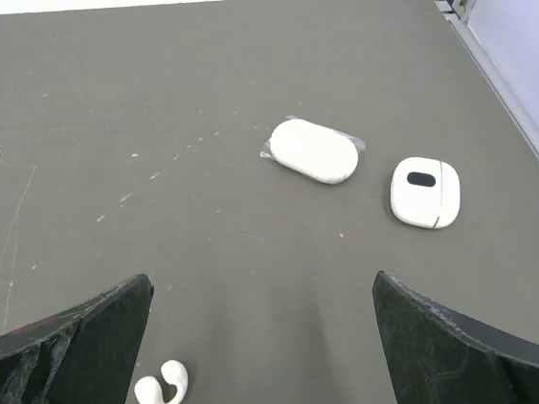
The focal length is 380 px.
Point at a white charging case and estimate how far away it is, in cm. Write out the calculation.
Position in the image: (426, 191)
Edge pixels: (390, 188), (459, 197)
Size in pixels = √((459 − 390)² + (197 − 188)²) = 70 px
Real size ≈ 4.5 cm
Depth = focal length × real size / size in pixels = 380 × 4.5 / 70 = 24.4 cm
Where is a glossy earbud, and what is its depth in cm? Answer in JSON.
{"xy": [147, 390], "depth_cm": 19.7}
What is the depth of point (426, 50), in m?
0.37
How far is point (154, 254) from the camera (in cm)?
24.9
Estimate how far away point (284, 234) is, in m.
0.26
